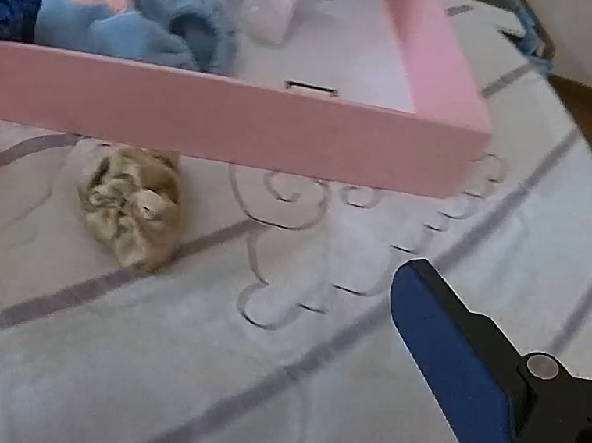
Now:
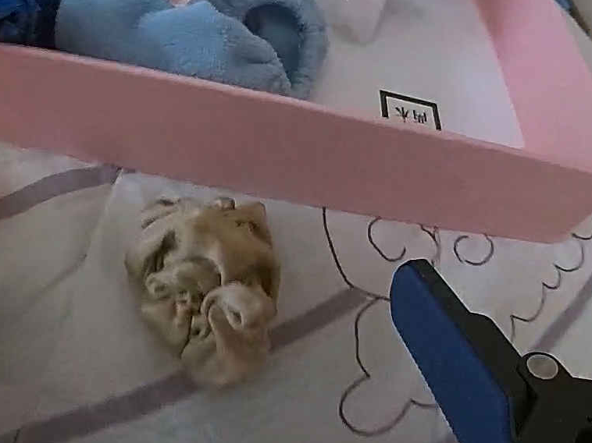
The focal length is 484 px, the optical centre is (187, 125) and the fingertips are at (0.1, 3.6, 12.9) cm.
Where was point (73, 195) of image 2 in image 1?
[45, 151]
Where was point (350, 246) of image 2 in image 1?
[252, 190]
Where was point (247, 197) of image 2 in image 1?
[169, 148]
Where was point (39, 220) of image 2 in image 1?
[20, 168]
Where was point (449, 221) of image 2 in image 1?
[339, 175]
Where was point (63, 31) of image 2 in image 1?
[39, 34]
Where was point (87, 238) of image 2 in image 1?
[53, 180]
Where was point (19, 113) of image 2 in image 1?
[9, 92]
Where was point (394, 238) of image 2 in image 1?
[290, 186]
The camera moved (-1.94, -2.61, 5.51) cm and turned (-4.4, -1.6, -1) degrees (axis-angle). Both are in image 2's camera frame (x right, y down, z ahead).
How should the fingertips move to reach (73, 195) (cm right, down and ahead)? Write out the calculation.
Same point in image 1: (45, 151)
Lens distortion: small
Without the rotation = (45, 151) rotated by (4.4, 1.6, 1) degrees = (60, 111)
Disparity in y = 111 − 195 = -84 px
Pixels from centre = 111 − 125 = -14 px
Depth = (focal length × move down − pixels from centre × move ahead) / disparity = (484 × (-2.61) − (-14) × 5.51) / (-84) = (-1263.24 − (-77.14)) / (-84) = -1186.1 / (-84) = 14.1 cm
Right of the camera = (x − centre x) × depth / focal length = (73 − 187) × 14.1 / 484 = -3.3 cm
Down from the camera = (y − centre y) × depth / focal length = (195 − 125) × 14.1 / 484 = 2.0 cm
From the fingertips = (right, down, depth) − fingertips = (-3.3, 2.0, 14.1) − (0.1, 3.6, 12.9) = (-3.4, -1.6, 1.2) cm
Would closing now pinch that exact spot? maybe
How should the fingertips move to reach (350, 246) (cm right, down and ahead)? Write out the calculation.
Same point in image 1: (252, 190)
Lens distortion: too large to triangulate
Depth by eye ≈ 14.1 cm
Right of the camera ≈ 5.1 cm
Down from the camera ≈ 3.8 cm
From the fingertips = (right, down, depth) − fingertips = (5.1, 3.8, 14.1) − (0.1, 3.6, 12.9) = (5.0, 0.2, 1.2) cm
Would closing now pinch that exact spot? maybe
